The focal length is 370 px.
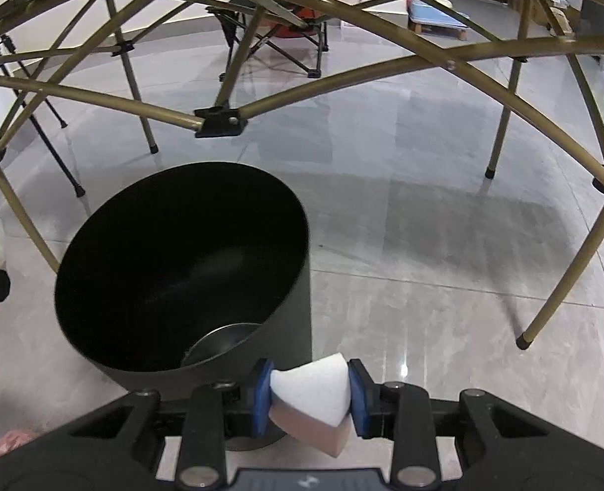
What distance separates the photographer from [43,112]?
1326 millimetres

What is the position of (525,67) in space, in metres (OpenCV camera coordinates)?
(1.010, -0.849, 1.334)

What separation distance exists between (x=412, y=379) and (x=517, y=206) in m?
0.466

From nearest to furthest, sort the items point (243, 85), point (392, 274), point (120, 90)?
point (392, 274)
point (243, 85)
point (120, 90)

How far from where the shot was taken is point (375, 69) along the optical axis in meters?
0.271

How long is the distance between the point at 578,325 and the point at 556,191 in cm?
38.0

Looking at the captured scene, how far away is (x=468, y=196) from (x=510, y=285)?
22.8cm

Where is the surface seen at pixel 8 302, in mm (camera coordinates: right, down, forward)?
(-628, 102, 598)

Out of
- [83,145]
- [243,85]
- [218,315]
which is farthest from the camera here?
[243,85]

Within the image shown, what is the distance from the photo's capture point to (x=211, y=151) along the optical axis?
2.856 feet

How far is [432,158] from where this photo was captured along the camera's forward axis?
803 mm

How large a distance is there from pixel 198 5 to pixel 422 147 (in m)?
1.636

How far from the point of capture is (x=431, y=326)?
51.8 centimetres

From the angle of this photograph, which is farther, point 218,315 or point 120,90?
point 120,90

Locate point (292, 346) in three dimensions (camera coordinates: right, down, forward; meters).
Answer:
(-0.008, 0.079, 0.280)

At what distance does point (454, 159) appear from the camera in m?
0.801

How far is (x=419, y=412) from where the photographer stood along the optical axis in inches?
3.01

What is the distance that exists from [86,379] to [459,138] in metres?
0.967

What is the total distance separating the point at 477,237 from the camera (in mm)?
633

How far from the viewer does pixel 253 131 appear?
36.28 inches

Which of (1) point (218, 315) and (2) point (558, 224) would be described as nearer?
(1) point (218, 315)

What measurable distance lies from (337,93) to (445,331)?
0.811 m
